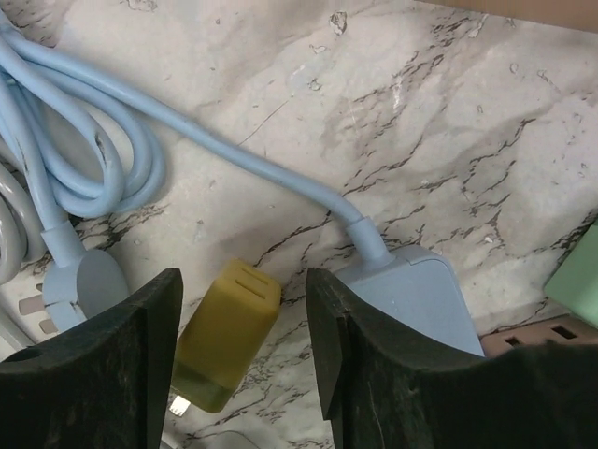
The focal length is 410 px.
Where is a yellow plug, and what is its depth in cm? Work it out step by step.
Position in the image: (227, 332)
Opposite edges: (187, 324), (250, 362)
Size in the image = sqrt((250 - 187)^2 + (362 - 324)^2) = 74 px
Real size ≈ 2.5 cm
Depth = focal length * real size / size in the image = 410 * 2.5 / 74 = 13.9 cm
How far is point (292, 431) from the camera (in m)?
0.185
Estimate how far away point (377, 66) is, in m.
0.156
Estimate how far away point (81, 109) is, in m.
0.145
